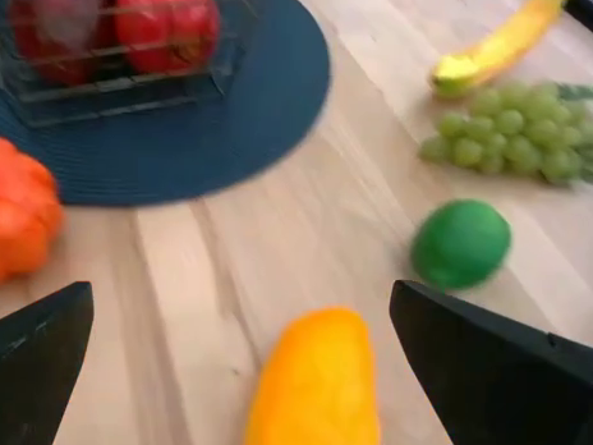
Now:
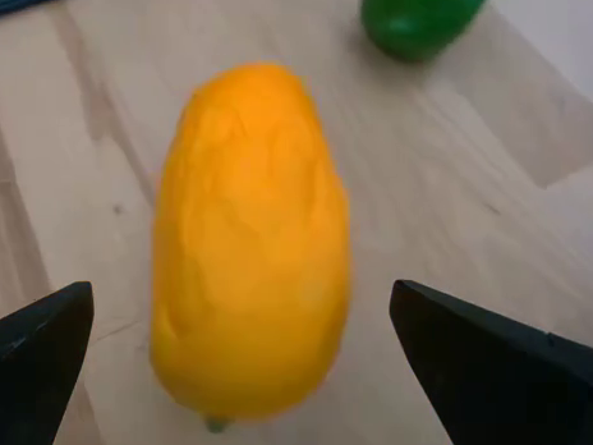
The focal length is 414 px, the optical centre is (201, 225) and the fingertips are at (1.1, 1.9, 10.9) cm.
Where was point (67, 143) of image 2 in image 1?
[202, 314]
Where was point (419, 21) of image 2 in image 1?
[453, 273]
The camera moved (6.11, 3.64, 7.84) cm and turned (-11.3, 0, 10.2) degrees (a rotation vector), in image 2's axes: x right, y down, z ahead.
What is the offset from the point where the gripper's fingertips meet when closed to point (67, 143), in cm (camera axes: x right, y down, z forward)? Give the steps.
In image 1: (202, 314)
Lens distortion: small
With the camera's turn undone = (202, 314) rotated by (11.3, 0, -10.2) degrees = (210, 230)
Shift in x = 210 - 67 = 143 px
Pixels from centre = 210 - 201 = 9 px
Depth = (focal length * move right - pixels from centre * move ahead) / shift = (414 * 6.11 - 9 * 7.84) / 143 = (2529.54 - 70.56) / 143 = 2458.98 / 143 = 17.2 cm
Right of the camera = (x - centre x) * depth / focal length = (67 - 201) * 17.2 / 414 = -5.6 cm
Down from the camera = (y - centre y) * depth / focal length = (143 - 225) * 17.2 / 414 = -3.4 cm
From the fingertips = (right, down, depth) - fingertips = (-5.6, -3.4, 17.2) - (1.1, 1.9, 10.9) = (-6.7, -5.3, 6.3) cm
Would closing now pinch that exact spot? no
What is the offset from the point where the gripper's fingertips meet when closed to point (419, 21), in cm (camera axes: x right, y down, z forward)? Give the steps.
In image 1: (453, 273)
Lens distortion: small
With the camera's turn undone = (453, 273) rotated by (11.3, 0, -10.2) degrees = (452, 146)
Shift in y = 146 - 21 = 125 px
Pixels from centre = 146 - 225 = -79 px
Depth = (focal length * move down - pixels from centre * move ahead) / shift = (414 * 3.64 - (-79) * 7.84) / 125 = (1506.96 - (-619.36)) / 125 = 2126.32 / 125 = 17.0 cm
Right of the camera: about 9.1 cm
Down from the camera: about -8.5 cm
From the fingertips = (right, down, depth) - fingertips = (9.1, -8.5, 17.0) - (1.1, 1.9, 10.9) = (8.0, -10.4, 6.1) cm
Would closing now pinch that exact spot? no
